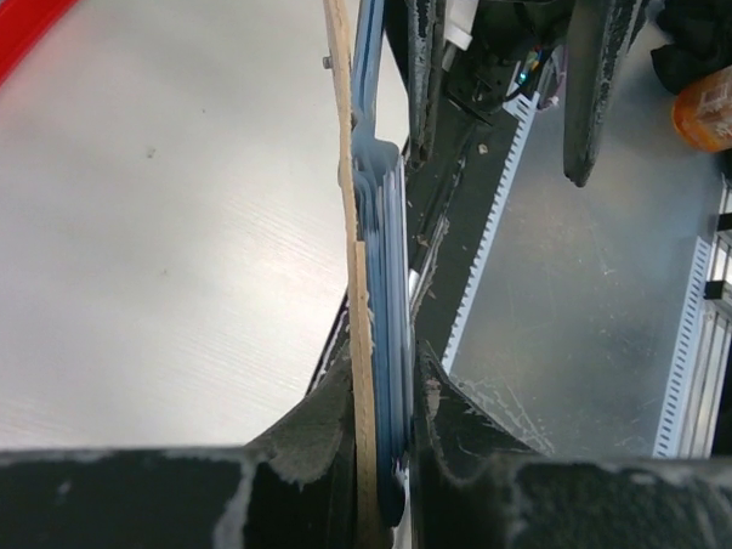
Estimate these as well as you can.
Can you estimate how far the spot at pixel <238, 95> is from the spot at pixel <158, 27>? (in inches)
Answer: They're about 3.0 inches apart.
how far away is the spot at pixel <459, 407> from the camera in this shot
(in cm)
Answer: Somewhere near 9.3 centimeters.
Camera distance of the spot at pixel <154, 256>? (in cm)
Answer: Close to 40.4 centimeters.
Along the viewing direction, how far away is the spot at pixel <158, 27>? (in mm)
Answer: Roughly 420 millimeters from the viewpoint.
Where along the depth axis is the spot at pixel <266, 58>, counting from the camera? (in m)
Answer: It's 0.457 meters away.
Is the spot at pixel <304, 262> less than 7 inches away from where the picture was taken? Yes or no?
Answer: no
